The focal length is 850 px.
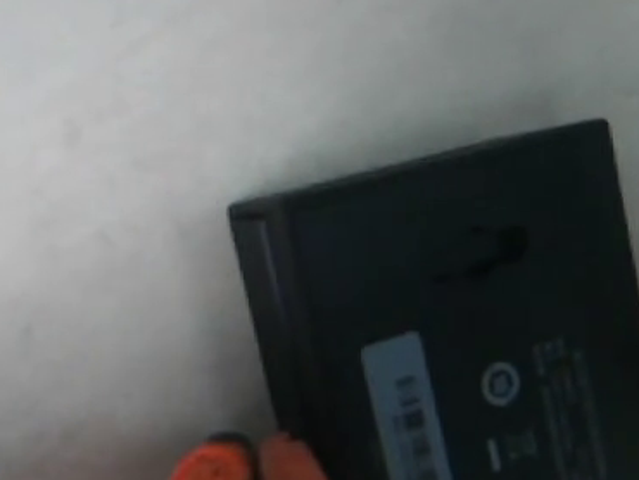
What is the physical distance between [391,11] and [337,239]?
0.162ft

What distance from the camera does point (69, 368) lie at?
11.9cm

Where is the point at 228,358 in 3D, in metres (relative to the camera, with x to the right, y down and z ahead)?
(-0.014, 0.018, 0.128)

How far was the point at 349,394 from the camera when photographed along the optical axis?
0.11 m

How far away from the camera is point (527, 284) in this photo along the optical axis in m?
0.12

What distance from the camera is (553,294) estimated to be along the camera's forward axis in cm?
12.1

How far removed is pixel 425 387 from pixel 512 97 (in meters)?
0.06

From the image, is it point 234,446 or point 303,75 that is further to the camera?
point 303,75

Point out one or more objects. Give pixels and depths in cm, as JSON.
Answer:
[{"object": "pale label strip", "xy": [418, 465], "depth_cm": 11.1}]

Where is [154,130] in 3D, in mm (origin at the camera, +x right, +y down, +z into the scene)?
(-24, -16, 124)

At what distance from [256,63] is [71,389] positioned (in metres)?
0.06

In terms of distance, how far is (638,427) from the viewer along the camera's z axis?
12.7 cm

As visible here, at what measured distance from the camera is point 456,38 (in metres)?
0.14

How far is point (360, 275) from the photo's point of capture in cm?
10.9

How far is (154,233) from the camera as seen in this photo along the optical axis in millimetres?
124

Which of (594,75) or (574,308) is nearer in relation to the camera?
(574,308)

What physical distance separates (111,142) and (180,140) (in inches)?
0.40

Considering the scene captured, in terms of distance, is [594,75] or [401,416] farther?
[594,75]
